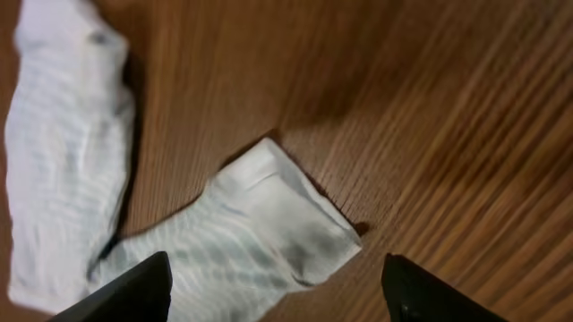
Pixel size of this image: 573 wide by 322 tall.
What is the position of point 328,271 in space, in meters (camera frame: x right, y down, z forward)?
(0.023, 0.057, 0.149)

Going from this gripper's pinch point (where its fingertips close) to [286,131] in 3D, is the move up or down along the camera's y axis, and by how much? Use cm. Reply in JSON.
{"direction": "up", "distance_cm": 4.8}

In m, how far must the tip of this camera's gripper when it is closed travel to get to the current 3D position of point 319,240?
0.06

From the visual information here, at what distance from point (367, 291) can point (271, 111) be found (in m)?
0.10

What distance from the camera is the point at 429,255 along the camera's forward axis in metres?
0.13

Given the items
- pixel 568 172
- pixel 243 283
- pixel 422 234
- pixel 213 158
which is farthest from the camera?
pixel 243 283

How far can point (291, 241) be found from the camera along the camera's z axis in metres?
0.15

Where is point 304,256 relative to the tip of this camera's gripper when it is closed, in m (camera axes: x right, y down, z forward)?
(0.011, 0.016, 0.059)

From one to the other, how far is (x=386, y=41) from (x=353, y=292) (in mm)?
123

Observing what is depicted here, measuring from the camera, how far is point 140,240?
0.20m

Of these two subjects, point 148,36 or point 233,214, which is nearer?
point 148,36

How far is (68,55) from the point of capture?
15.8 centimetres

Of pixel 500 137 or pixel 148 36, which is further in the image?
pixel 148 36

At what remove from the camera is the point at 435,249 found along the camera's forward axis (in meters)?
0.13

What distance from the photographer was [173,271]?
19.7 cm

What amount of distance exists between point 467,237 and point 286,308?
109 millimetres

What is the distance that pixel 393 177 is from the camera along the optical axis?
123 mm

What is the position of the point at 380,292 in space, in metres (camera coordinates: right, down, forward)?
(0.049, 0.067, 0.147)

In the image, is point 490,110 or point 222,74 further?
point 222,74

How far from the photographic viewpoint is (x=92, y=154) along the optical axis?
18.3 cm

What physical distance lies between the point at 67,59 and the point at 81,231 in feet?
0.42

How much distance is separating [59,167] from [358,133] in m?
0.20

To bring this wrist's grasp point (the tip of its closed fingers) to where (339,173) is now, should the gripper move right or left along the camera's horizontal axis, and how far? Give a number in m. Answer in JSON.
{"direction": "right", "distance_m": 0.025}

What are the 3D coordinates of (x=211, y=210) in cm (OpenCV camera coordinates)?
(-4.1, 2.9, 16.4)

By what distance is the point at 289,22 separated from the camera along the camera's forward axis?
0.11 m

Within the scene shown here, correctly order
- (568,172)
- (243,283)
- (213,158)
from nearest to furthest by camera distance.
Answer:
1. (568,172)
2. (213,158)
3. (243,283)

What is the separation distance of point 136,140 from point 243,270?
98 millimetres
